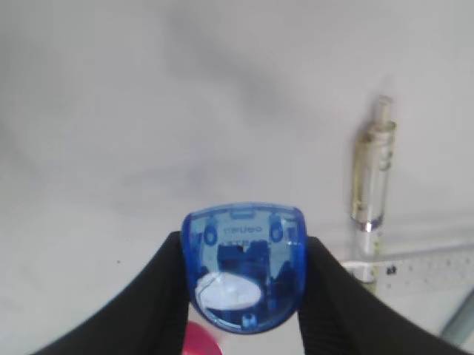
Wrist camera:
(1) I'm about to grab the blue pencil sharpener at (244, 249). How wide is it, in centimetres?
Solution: 3.3
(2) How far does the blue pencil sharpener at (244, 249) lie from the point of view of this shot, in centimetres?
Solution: 10.0
